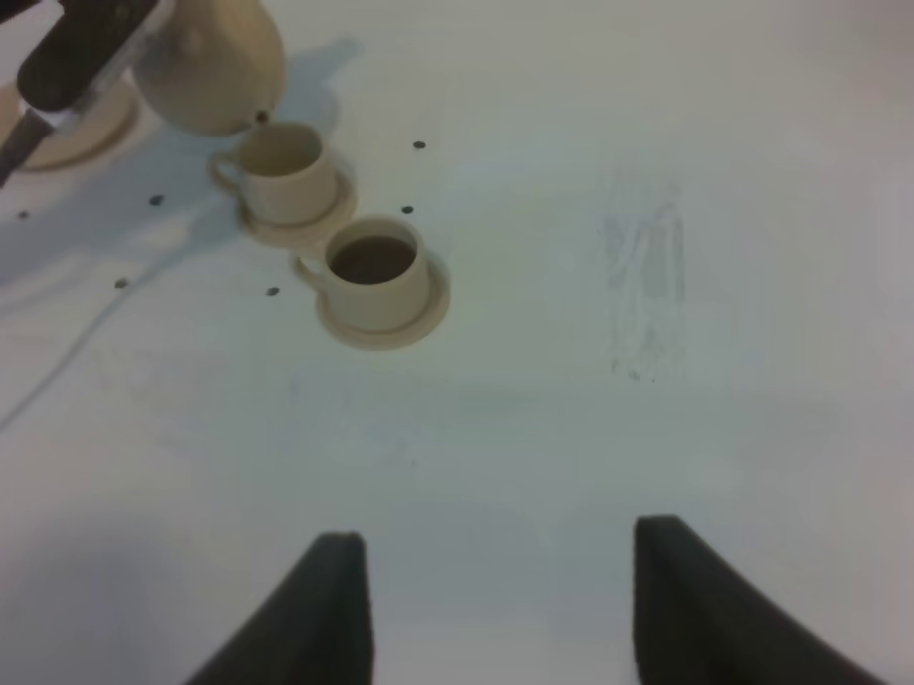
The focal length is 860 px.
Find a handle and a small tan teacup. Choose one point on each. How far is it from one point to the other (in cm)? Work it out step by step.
Handle: pixel (214, 160), depth ≈ 58.5 cm
Small tan teacup: pixel (287, 184), depth ≈ 51.0 cm
Offset across the image ≈ 7.0 cm
Depth offset = 58.5 - 51.0 = 7.5 cm
Distance = √(offset across the image² + depth offset²) = √(7.0² + 7.5²) = 10.3 cm
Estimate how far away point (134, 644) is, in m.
0.38
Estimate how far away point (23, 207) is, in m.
0.58
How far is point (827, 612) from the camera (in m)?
0.37
